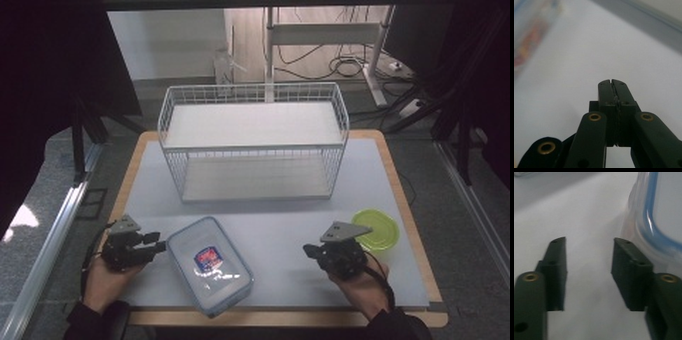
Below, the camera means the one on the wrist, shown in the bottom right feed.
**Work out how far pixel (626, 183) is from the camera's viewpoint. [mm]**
203 mm

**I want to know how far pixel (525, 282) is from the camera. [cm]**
6.9 cm

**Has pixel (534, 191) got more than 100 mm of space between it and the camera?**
Yes

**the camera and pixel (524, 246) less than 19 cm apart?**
Yes

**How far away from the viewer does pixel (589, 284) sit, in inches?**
5.2 in

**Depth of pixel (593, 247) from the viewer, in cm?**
14.9 cm

